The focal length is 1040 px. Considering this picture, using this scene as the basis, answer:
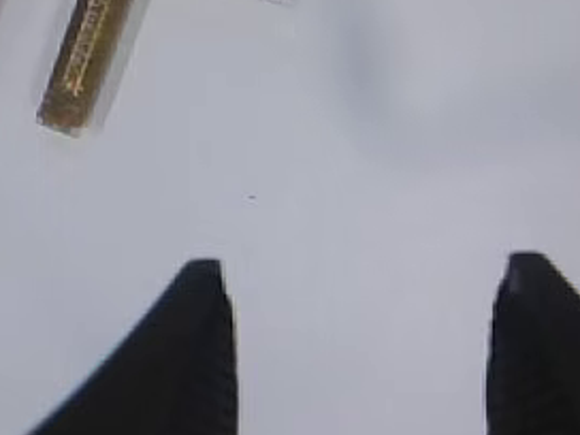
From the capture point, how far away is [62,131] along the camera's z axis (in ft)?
1.10

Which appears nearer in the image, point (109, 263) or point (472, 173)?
point (472, 173)

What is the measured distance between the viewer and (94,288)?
1.142ft

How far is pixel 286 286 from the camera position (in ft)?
1.10

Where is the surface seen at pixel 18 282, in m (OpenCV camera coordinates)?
(-0.087, 0.020, 0.353)

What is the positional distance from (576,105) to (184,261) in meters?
0.13

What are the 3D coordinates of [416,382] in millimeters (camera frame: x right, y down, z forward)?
(40, 51, 333)

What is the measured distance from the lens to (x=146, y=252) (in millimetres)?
342

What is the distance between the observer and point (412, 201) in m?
0.32

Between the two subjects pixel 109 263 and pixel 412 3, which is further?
pixel 109 263

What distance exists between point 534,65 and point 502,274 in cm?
6.4

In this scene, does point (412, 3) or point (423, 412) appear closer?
point (412, 3)

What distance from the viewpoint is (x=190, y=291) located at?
4.35 inches

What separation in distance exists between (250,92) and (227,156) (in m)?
0.02

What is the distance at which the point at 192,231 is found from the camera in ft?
1.10

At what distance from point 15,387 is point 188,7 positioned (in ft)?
0.45

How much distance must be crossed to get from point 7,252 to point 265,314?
0.09 metres

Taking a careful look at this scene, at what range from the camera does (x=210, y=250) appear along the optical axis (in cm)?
33.7

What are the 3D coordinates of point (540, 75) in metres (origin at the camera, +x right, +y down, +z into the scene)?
(0.074, -0.041, 0.303)

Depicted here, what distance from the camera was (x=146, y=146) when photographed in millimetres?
333
